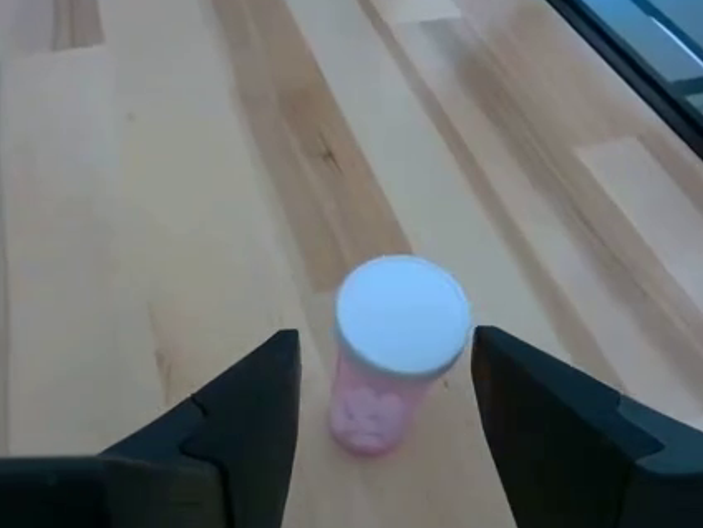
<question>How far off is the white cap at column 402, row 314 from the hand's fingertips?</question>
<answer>1.0 cm.</answer>
